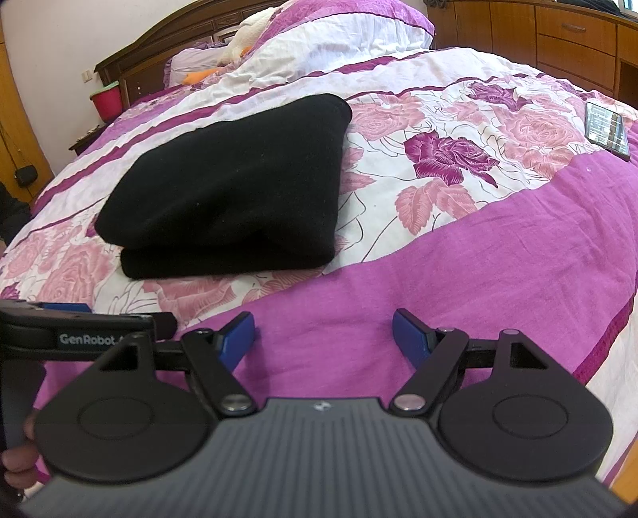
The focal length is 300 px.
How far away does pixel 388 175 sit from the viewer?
23.3cm

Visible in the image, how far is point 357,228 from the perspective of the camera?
0.198 m

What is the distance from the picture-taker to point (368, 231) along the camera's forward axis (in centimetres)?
19.3

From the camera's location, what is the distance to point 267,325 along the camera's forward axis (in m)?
0.165

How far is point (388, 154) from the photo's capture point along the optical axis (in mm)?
258

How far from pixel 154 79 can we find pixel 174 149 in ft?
6.862

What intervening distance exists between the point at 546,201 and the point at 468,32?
6.932 feet

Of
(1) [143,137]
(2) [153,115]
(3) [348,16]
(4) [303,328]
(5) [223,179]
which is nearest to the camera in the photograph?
(4) [303,328]

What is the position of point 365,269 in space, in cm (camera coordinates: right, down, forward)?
(2.5, 1.4, 17.4)

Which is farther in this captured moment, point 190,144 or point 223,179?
point 190,144

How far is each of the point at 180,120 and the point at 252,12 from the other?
1724 mm

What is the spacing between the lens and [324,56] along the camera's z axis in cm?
75.8

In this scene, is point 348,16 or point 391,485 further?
point 348,16

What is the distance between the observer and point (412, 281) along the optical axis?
6.35 inches

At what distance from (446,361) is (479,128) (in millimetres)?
306

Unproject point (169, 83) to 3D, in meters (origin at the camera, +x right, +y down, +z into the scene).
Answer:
(-1.067, -1.126, 1.626)

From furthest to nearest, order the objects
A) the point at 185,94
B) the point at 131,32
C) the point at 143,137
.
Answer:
the point at 131,32 > the point at 185,94 > the point at 143,137

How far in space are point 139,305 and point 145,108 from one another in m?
1.651

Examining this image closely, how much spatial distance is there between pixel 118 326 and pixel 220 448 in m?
0.120

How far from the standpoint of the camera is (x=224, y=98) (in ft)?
2.283

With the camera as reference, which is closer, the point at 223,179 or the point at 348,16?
the point at 223,179

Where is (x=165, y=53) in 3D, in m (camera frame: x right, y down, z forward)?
(-1.135, -1.383, 1.577)

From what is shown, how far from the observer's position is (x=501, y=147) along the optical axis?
0.253 metres
